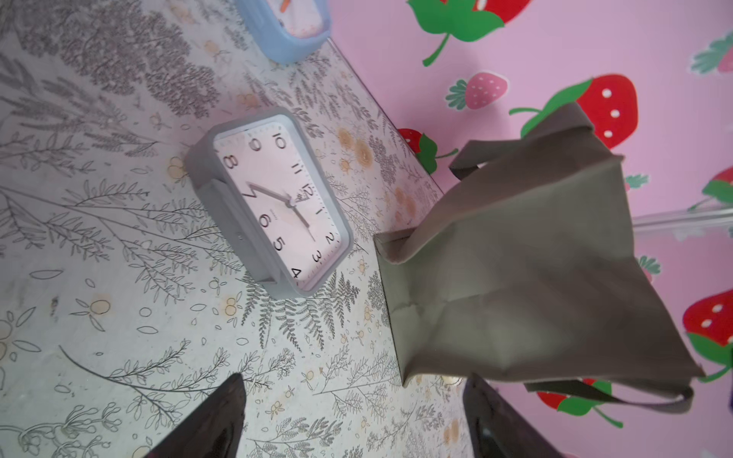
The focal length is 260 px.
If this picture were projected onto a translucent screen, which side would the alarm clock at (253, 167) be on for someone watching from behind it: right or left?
Right.
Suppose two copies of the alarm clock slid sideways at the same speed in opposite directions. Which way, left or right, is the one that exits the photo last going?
Right.
